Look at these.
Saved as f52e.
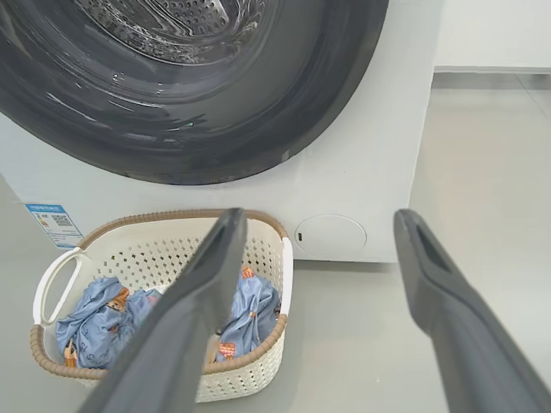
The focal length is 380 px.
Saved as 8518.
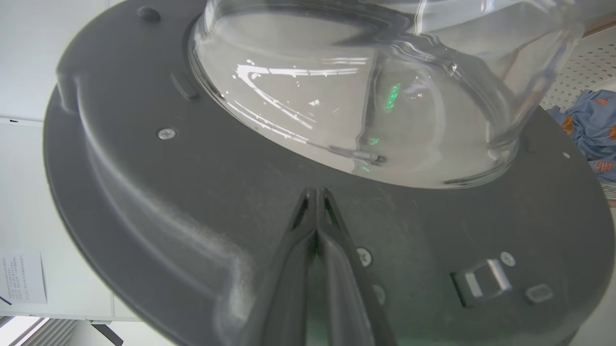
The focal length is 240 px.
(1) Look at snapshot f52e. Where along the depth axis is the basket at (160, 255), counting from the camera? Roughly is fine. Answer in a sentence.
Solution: I'd estimate 23 in.
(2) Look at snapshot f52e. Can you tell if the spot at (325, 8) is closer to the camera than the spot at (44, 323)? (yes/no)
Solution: yes
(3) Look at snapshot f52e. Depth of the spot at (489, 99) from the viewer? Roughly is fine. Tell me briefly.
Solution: Maybe 38 in.
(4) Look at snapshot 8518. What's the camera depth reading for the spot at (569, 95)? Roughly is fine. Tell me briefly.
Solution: Roughly 13 in.
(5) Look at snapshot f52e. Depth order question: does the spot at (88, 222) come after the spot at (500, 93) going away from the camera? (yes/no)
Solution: no
